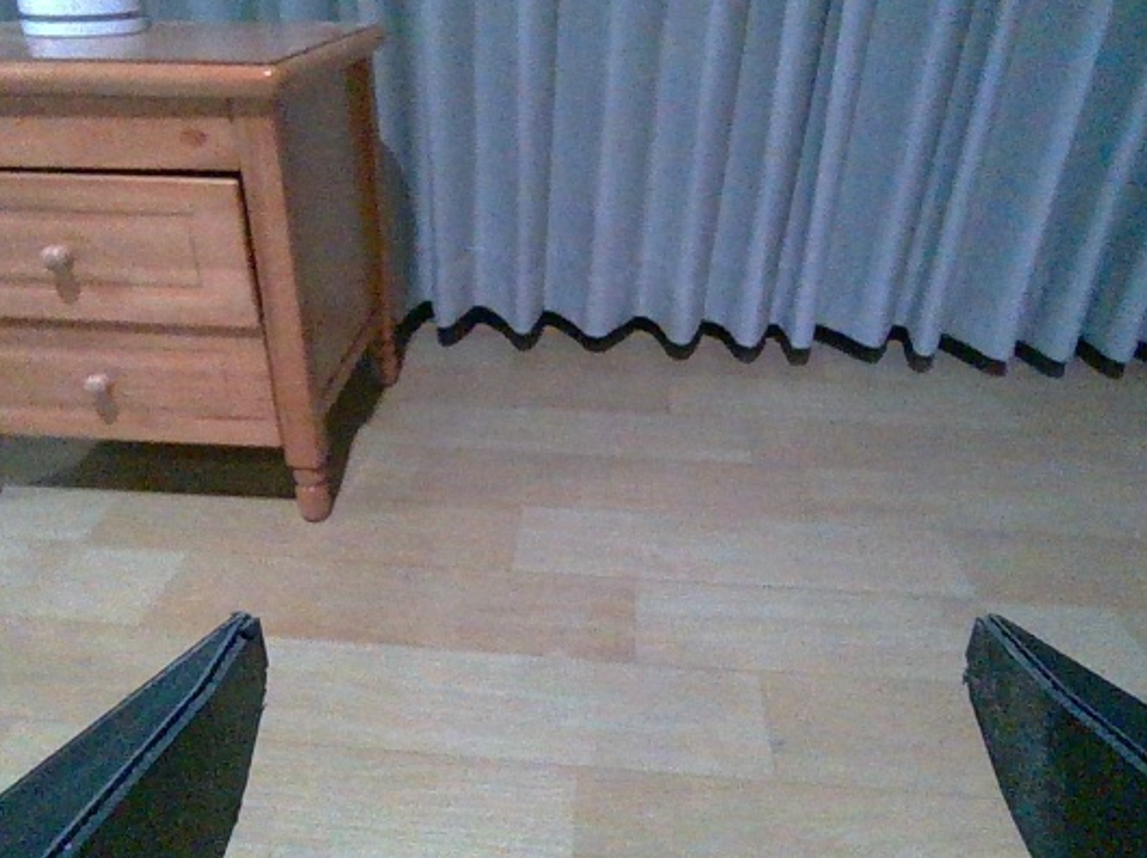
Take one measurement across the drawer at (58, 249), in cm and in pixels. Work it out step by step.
True size ≈ 14.2 cm
Endpoints: (57, 319), (61, 174)
Size in the image = √((61 - 57)² + (319 - 174)²) = 145 px
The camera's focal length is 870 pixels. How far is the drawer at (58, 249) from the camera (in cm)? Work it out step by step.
Distance = focal length × true size / size in the image = 870 × 14.2 / 145 = 85.2 cm
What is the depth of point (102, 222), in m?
0.810
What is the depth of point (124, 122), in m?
0.771
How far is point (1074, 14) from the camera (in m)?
0.948
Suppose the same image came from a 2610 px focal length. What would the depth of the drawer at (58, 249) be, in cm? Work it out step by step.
Distance = focal length × true size / size in the image = 2610 × 14.2 / 145 = 255.6 cm
